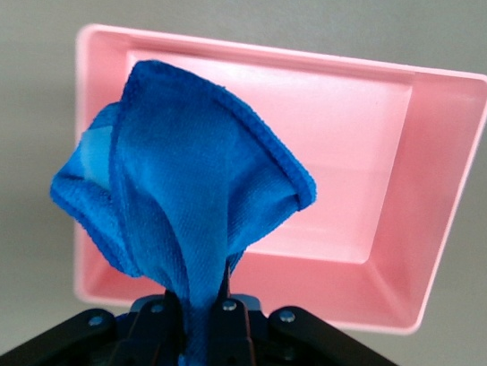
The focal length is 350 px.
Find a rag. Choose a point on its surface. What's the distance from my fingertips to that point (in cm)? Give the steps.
Where the fingertips would meet: at (201, 279), depth ≈ 16.4 cm
Rag: at (185, 196), depth ≈ 13.6 cm
Forward = object depth - fingertip depth = 13.6 - 16.4 = -2.8 cm
Right of the fingertips ≈ -0.4 cm
Down from the fingertips ≈ -4.3 cm
Total distance = sqrt(forward^2 + right^2 + down^2) = sqrt((-2.8)^2 + (-0.4)^2 + (-4.3)^2) = 5.1 cm
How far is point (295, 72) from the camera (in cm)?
35.1
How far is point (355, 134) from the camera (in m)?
0.369
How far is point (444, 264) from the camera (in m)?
0.413
